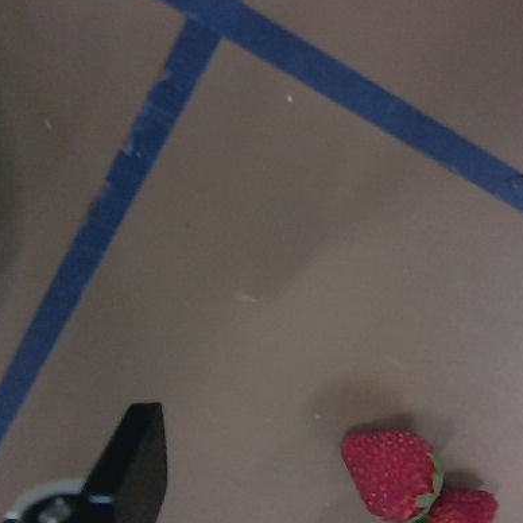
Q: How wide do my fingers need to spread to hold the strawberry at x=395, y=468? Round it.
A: 0.03 m
